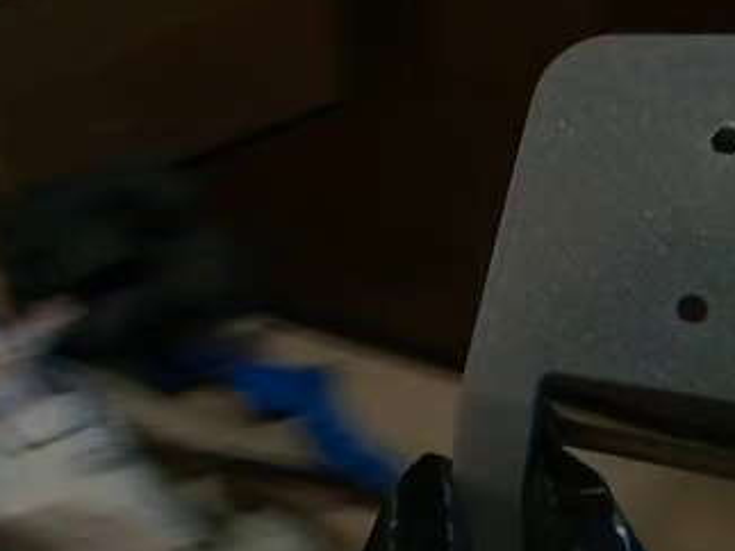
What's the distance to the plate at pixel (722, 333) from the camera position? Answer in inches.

3.7 in

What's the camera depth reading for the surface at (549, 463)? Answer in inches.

3.8 in

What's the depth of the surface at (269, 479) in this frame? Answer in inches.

10.8 in

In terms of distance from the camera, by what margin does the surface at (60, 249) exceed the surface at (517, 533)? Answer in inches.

9.5 in

